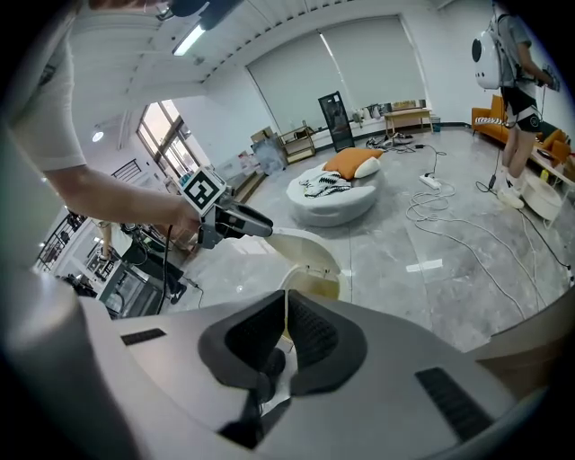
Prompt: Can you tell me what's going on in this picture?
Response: A wide-angle view past a dark gripper shows a person's arm holding a device with a black-and-white marker in a bright room, with another person standing at the right and a pale round seat with an orange cushion in the background.

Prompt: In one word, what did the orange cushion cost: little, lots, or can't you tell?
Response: Unknown

Prompt: Which is closest to the camera between the surface at (216,149) and the surface at (243,219)?
Response: The surface at (243,219).

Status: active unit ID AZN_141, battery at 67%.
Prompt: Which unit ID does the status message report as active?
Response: The active unit ID is AZN_141.

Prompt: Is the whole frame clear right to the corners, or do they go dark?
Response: The corners go dark, with a black rounded border around the view.

Prompt: What's the additional depth of the surface at (383,163) compared with the white beanbag at (337,197)?
Response: About 52.1 centimetres.

